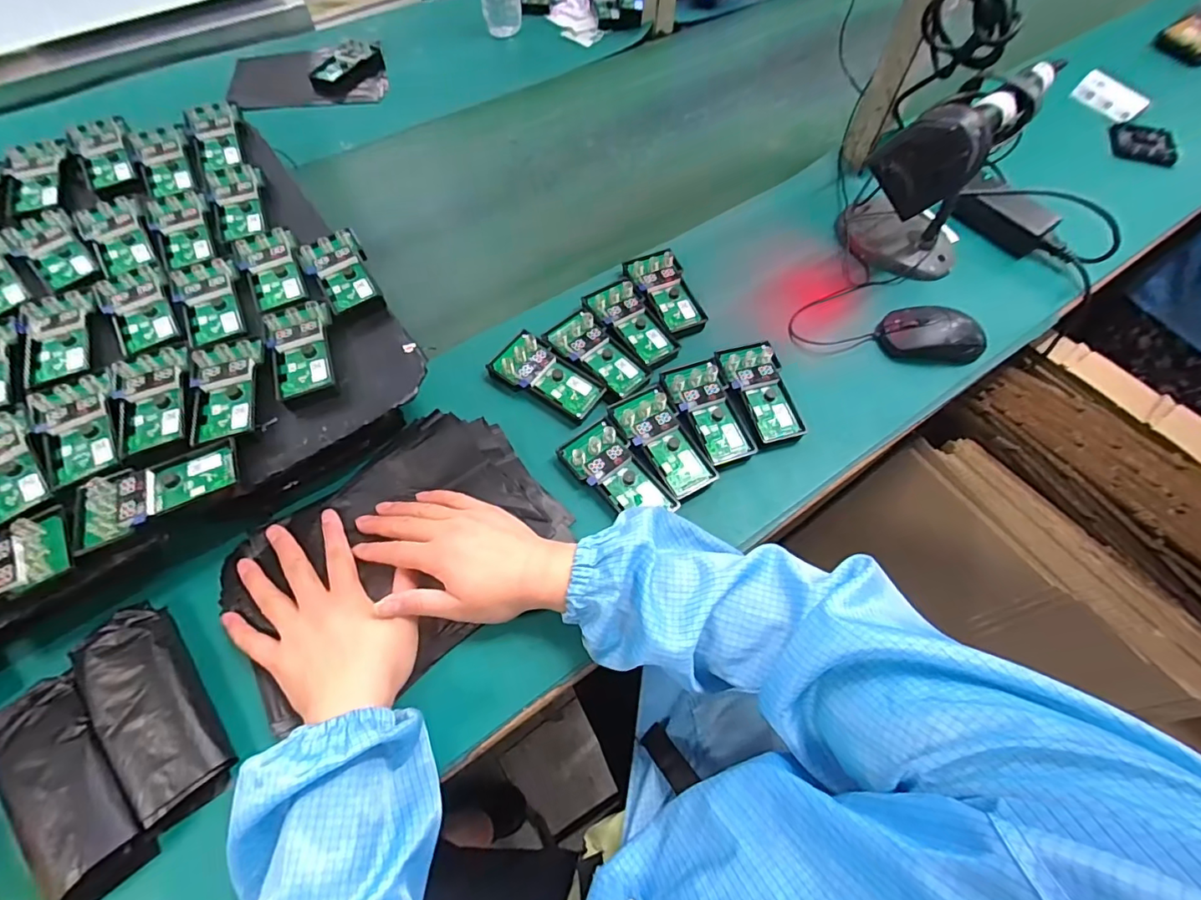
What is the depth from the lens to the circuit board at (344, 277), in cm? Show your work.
Opposite edges: (320, 237), (354, 307)
Physical size across the line of sight ≈ 7.9 cm
Apparent size = √((354 − 320)² + (307 − 237)²) = 78 px
Focal length ≈ 530 px
Distance from the camera = focal length × physical size ÷ apparent size = 530 × 7.9 ÷ 78 = 53.7 cm
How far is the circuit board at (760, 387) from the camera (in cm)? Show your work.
Opposite edges: (740, 347), (780, 444)
Physical size across the line of sight ≈ 10.8 cm
Apparent size = √((780 − 740)² + (444 − 347)²) = 105 px
Distance from the camera = focal length × physical size ÷ apparent size = 530 × 10.8 ÷ 105 = 54.5 cm
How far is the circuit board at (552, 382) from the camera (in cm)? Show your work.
Opposite edges: (502, 349), (588, 415)
Physical size across the line of sight ≈ 11.2 cm
Apparent size = √((588 − 502)² + (415 − 349)²) = 108 px
Distance from the camera = focal length × physical size ÷ apparent size = 530 × 11.2 ÷ 108 = 55.0 cm
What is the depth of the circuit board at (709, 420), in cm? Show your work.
Opposite edges: (685, 366), (731, 464)
Physical size across the line of sight ≈ 10.9 cm
Apparent size = √((731 − 685)² + (464 − 366)²) = 108 px
Distance from the camera = focal length × physical size ÷ apparent size = 530 × 10.9 ÷ 108 = 53.5 cm
